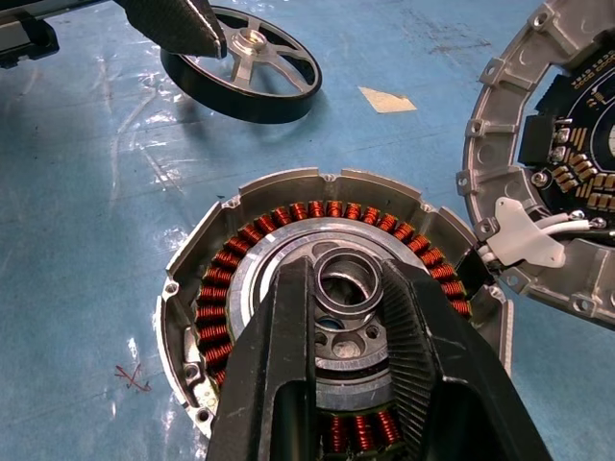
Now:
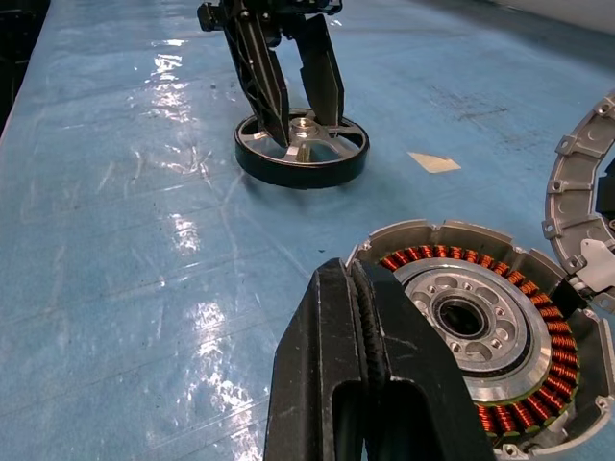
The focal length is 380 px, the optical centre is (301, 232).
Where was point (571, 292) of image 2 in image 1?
[479, 264]
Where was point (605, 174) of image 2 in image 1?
[536, 112]
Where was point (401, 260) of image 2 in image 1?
[280, 220]
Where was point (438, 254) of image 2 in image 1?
[330, 213]
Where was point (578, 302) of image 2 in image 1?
[485, 276]
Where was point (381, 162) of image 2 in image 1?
[325, 97]
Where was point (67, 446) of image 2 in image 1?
out of view
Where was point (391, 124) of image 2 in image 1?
[348, 55]
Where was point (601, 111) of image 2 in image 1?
[536, 24]
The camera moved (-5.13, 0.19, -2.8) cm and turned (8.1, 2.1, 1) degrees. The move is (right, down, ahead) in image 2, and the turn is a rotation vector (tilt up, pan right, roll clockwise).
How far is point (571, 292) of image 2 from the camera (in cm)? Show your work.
In image 1: (479, 264)
Lens distortion: small
With the camera's turn undone = (479, 264) rotated by (-8.1, -2.1, -1) degrees = (467, 315)
Parallax in x = 467 - 571 = -104 px
Pixels from centre = 467 - 301 = 166 px
Depth = (focal length · move right - pixels from centre · move ahead) / parallax = (380 · (-5.13) - 166 · (-2.8)) / (-104) = (-1949.4 - (-464.8)) / (-104) = -1484.6 / (-104) = 14.3 cm
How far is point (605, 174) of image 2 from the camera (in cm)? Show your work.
In image 1: (536, 112)
Lens distortion: small
With the camera's turn undone = (536, 112) rotated by (-8.1, -2.1, -1) degrees = (508, 167)
Parallax in x = 508 - 605 = -97 px
Pixels from centre = 508 - 301 = 207 px
Depth = (focal length · move right - pixels from centre · move ahead) / parallax = (380 · (-5.13) - 207 · (-2.8)) / (-97) = (-1949.4 - (-579.6)) / (-97) = -1369.8 / (-97) = 14.1 cm
